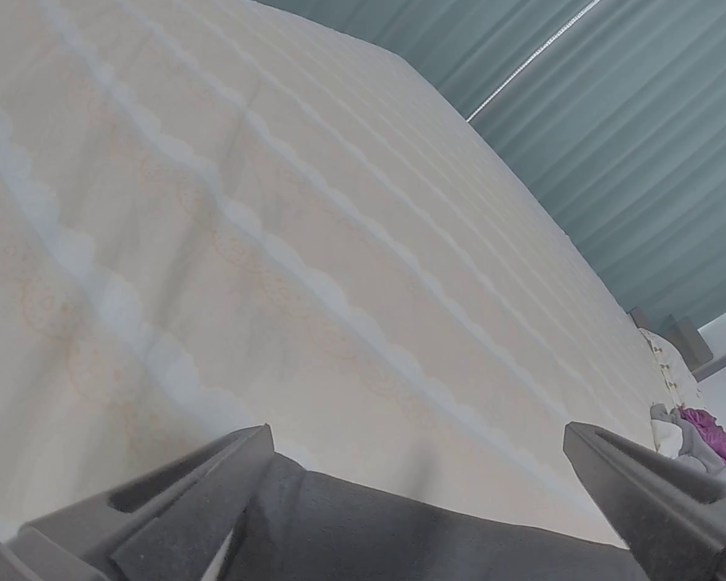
The spot at 133,218 is less than 3 inches from camera, true?
[A] No
[B] Yes
=> [A]
Out of the spot at 363,476 and the spot at 379,197, which is closer in?
[A] the spot at 363,476
[B] the spot at 379,197
=> [A]
Taking depth into account, what's the distance between the spot at 248,204 and the spot at 363,476?
[A] 5.6 inches
[B] 9.3 inches
=> [A]
distance from the spot at 234,77 to the spot at 298,112?
[A] 1.2 inches
[B] 1.7 inches
[C] 2.5 inches
[D] 3.5 inches
=> [C]
Distance between the spot at 133,218 and the spot at 379,197 please
[A] 5.0 inches
[B] 7.1 inches
[C] 10.0 inches
=> [B]
Check which of the spot at 248,204 and the spot at 234,77 is farther from the camera.
[A] the spot at 248,204
[B] the spot at 234,77
=> [B]
